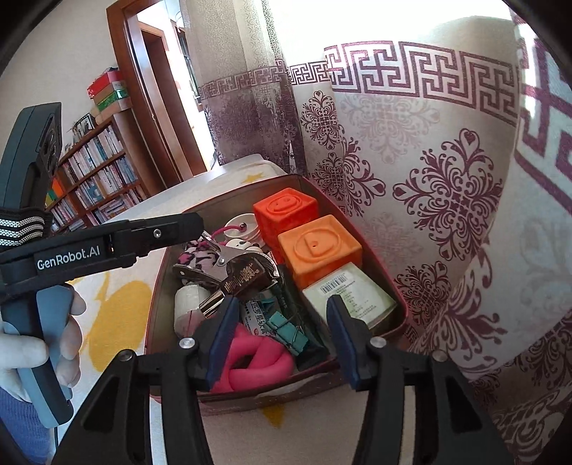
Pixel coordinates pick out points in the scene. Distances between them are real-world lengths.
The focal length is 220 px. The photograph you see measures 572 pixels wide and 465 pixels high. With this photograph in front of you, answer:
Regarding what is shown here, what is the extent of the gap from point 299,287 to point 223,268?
71 millimetres

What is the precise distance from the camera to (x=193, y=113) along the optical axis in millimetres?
2341

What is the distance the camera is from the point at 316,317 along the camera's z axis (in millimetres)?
145

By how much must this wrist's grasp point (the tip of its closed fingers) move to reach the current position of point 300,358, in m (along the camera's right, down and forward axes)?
(0.013, 0.045, 0.012)

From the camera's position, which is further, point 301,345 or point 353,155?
point 353,155

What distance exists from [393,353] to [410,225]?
192 millimetres

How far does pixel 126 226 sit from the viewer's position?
83 millimetres

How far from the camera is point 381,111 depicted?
0.483 ft

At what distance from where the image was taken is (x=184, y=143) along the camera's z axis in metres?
2.211

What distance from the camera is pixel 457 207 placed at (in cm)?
16.2

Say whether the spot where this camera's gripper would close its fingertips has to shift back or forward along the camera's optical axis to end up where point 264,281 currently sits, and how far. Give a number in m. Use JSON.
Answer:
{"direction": "forward", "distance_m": 0.042}

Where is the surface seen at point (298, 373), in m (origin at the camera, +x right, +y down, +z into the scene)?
(0.009, 0.065, 0.097)

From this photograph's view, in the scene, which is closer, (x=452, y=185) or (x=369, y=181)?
(x=452, y=185)

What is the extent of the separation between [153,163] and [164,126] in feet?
0.952

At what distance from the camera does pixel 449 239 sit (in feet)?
0.617

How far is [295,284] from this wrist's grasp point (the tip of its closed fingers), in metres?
0.046

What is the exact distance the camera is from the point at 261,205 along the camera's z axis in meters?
0.243

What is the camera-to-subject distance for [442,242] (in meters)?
0.199

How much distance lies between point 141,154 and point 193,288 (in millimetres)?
1503

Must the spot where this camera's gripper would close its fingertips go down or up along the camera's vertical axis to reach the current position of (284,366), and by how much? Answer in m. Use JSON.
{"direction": "down", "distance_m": 0.042}

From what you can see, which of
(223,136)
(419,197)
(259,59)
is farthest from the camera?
(223,136)

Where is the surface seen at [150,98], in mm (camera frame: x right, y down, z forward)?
(-914, -1009, 1070)

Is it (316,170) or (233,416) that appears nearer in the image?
(233,416)

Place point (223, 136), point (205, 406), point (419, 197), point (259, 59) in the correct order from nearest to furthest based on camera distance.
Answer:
point (205, 406) → point (419, 197) → point (259, 59) → point (223, 136)

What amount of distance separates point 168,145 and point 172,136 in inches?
5.12

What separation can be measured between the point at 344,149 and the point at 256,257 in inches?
5.75

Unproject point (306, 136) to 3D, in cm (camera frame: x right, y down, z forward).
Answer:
(6.0, -26.5, 49.1)
